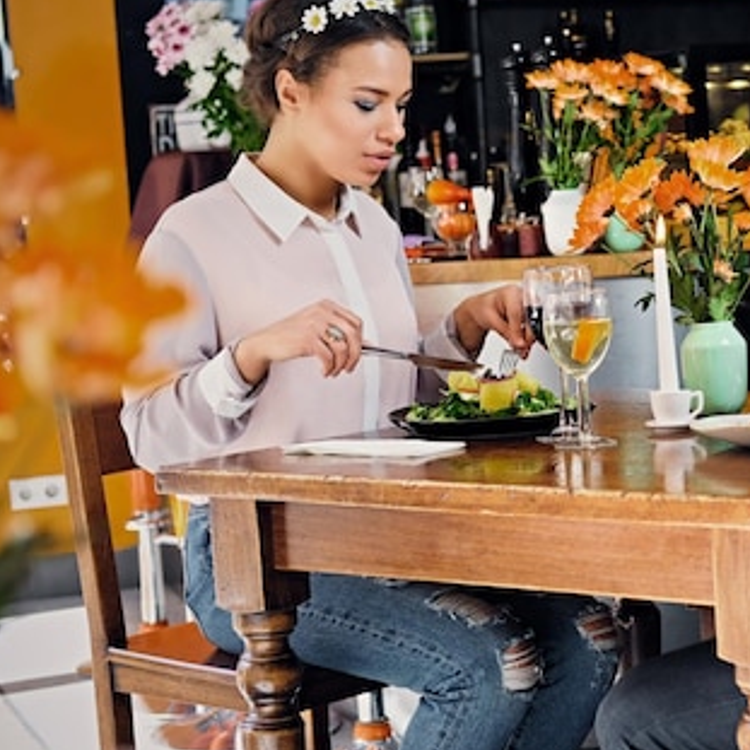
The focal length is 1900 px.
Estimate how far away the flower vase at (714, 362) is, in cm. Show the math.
Endpoints: (714, 321), (714, 414)
Physical span ≈ 12.6 cm
Span in pixels = 414 - 321 = 93 px
Depth = focal length · physical span / span in pixels = 1900 · 12.6 / 93 = 257.4 cm
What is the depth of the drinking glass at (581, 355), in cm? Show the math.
Endpoints: (578, 287), (578, 449)
Physical span ≈ 19.9 cm
Span in pixels = 449 - 287 = 162 px
Depth = focal length · physical span / span in pixels = 1900 · 19.9 / 162 = 233.4 cm
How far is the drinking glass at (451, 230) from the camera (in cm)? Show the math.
Endpoints: (455, 203), (455, 257)
Physical span ≈ 13.9 cm
Span in pixels = 257 - 203 = 54 px
Depth = focal length · physical span / span in pixels = 1900 · 13.9 / 54 = 489.1 cm
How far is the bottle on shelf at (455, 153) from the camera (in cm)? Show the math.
Endpoints: (450, 113), (462, 184)
Physical span ≈ 25.1 cm
Span in pixels = √((462 - 450)² + (184 - 113)²) = 72 px
Depth = focal length · physical span / span in pixels = 1900 · 25.1 / 72 = 662.4 cm
